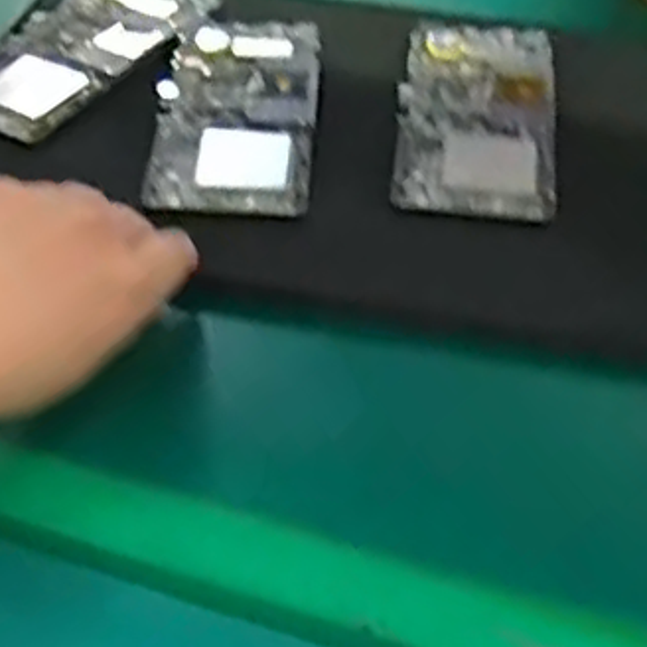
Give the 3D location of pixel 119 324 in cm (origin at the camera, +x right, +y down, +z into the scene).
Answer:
(-7.0, 0.0, 39.4)

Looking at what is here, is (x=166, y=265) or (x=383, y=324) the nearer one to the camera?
(x=166, y=265)

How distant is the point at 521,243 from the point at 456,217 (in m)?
0.030

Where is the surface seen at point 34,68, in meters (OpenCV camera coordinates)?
(-0.143, -0.127, 0.561)

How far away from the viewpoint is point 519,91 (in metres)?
0.552

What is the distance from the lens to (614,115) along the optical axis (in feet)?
1.831

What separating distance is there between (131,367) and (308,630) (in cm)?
13.7

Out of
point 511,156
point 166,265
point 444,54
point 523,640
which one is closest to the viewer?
point 523,640

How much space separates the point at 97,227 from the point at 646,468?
0.212m

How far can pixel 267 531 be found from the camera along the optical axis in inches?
15.24

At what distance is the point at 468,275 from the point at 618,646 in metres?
0.170

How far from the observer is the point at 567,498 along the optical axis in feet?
1.328

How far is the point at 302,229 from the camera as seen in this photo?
49.1 cm

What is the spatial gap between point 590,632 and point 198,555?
12.9 centimetres

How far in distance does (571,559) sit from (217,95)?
0.917 ft

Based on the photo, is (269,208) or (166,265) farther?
(269,208)

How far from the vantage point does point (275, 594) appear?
0.373 m

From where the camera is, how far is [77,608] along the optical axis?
1.230 ft

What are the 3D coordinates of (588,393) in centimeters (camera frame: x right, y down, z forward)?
(10.1, 2.7, 43.9)

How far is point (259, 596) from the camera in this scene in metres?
0.373

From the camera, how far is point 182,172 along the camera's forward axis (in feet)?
1.664

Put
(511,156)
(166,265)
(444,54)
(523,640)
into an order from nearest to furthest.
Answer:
1. (523,640)
2. (166,265)
3. (511,156)
4. (444,54)

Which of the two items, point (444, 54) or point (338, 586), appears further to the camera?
point (444, 54)
